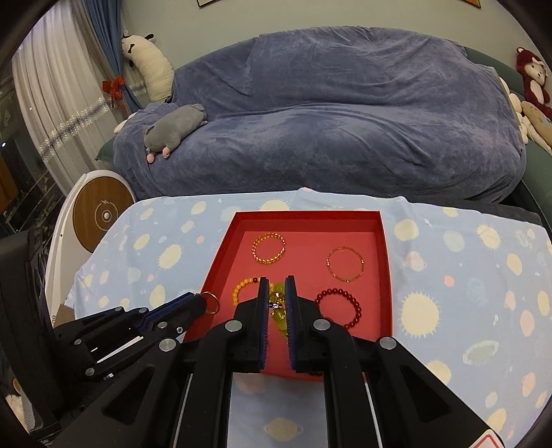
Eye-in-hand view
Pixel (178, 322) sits 12.8 cm from the camera.
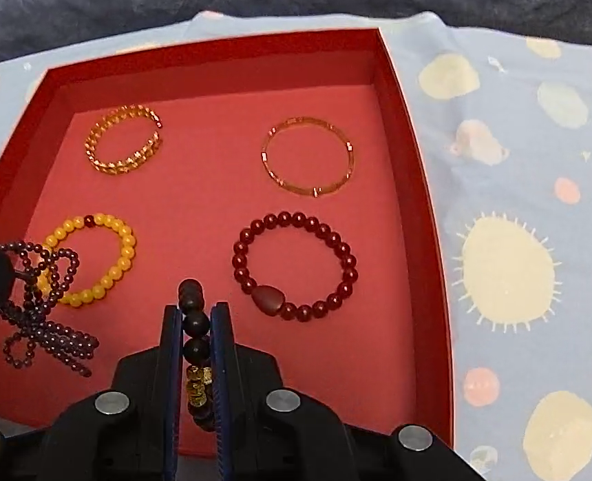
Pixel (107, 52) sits 34.4 cm from the camera.
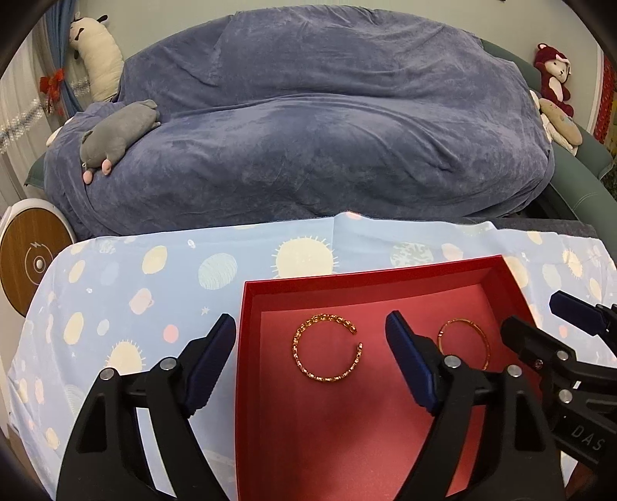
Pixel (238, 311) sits 21.4 cm from the camera.
